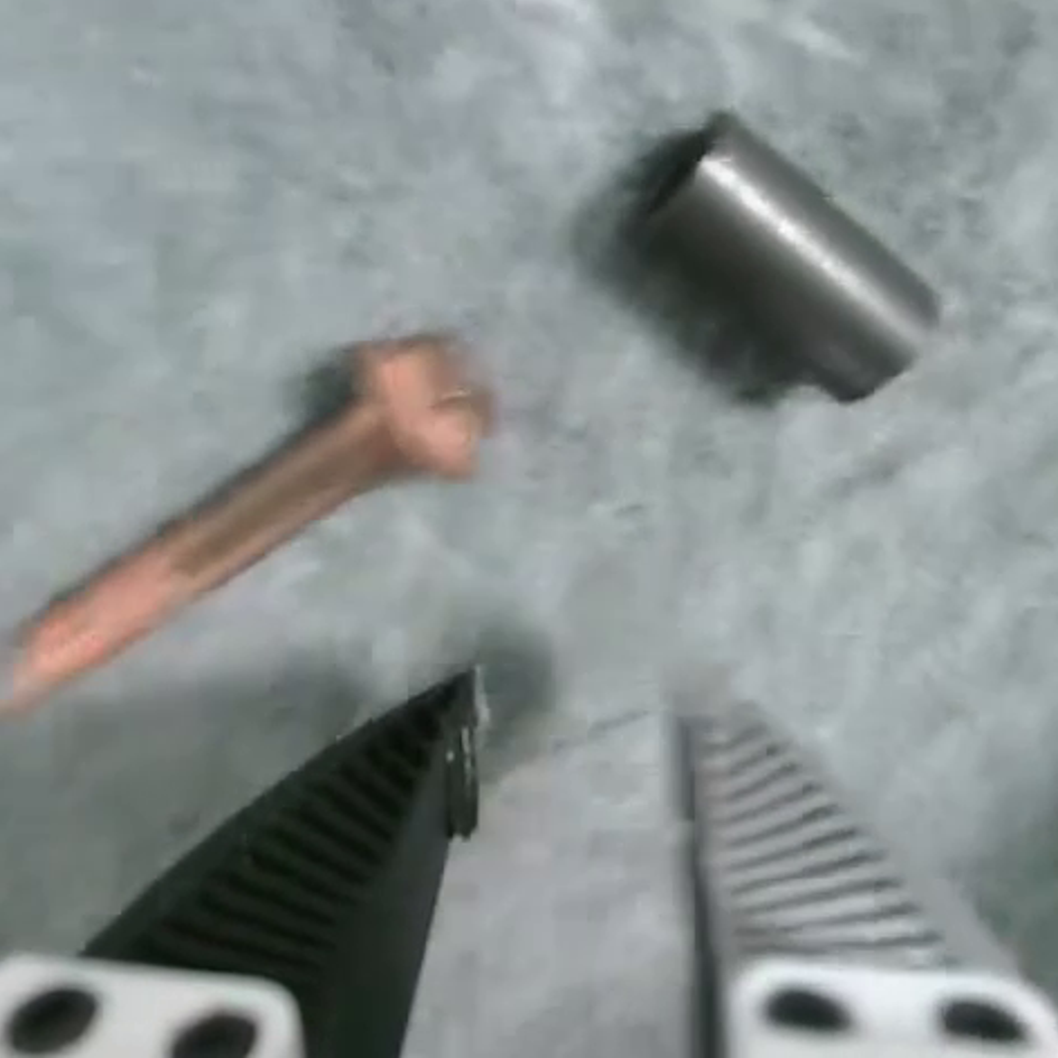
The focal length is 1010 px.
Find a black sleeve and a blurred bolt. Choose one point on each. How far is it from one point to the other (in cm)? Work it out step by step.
Black sleeve: at (785, 256), depth ~ 11.4 cm
Blurred bolt: at (227, 523), depth ~ 12.8 cm
Difference across the image ~ 7.3 cm
Depth difference = 12.8 - 11.4 = 1.4 cm
Straight-line distance = sqrt(difference across the image**2 + depth difference**2) = sqrt(7.3**2 + 1.4**2) = 7.4 cm
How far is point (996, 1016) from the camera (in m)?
0.072
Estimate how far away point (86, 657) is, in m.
0.135
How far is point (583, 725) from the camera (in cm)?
15.1
